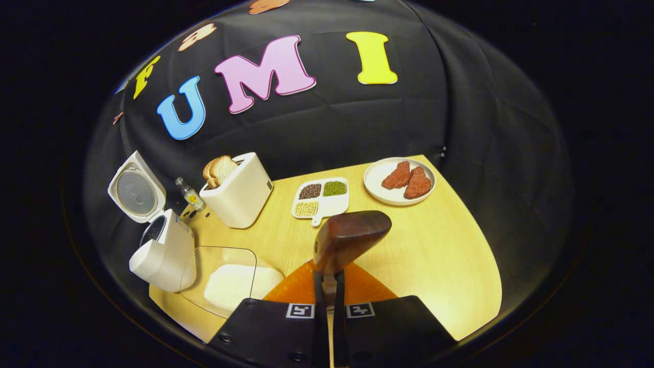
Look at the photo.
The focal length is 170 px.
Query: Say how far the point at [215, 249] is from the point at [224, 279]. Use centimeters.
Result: Roughly 9.3 centimeters in a straight line.
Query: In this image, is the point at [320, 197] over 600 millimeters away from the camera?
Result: No.
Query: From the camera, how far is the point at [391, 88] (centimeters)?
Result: The depth is 46.4 centimeters.
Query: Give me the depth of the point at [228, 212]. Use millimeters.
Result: I'd estimate 379 millimeters.
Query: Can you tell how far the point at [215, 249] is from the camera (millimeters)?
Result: Somewhere near 264 millimeters.
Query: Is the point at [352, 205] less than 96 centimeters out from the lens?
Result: Yes.
